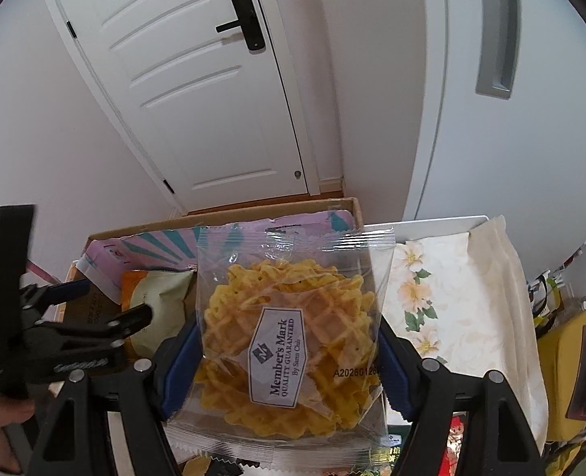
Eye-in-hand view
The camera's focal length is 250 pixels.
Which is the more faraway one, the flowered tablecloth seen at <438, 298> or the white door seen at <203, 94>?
The white door.
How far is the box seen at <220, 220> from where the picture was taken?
0.207 m.
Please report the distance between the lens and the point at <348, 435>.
0.089 m.
